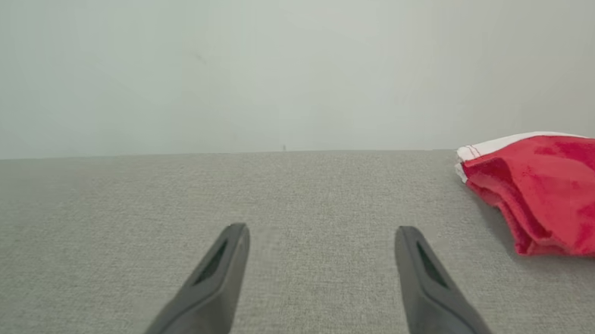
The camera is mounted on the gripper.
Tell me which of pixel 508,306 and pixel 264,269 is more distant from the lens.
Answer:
pixel 264,269
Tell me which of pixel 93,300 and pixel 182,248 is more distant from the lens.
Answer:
pixel 182,248
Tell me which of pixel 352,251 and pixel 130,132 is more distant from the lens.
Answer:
pixel 130,132
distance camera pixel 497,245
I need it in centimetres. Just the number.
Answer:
25.4
